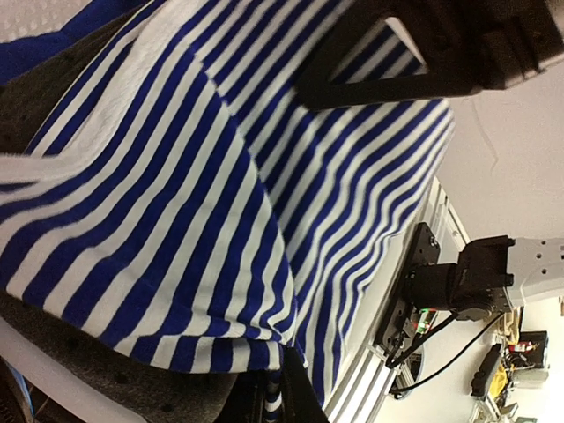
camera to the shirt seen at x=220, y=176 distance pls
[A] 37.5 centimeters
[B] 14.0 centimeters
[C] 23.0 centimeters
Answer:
[B] 14.0 centimeters
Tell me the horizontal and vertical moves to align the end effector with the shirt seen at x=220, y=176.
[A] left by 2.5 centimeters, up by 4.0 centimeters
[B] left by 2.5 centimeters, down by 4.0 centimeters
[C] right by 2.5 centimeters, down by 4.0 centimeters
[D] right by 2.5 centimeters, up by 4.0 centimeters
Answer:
[A] left by 2.5 centimeters, up by 4.0 centimeters
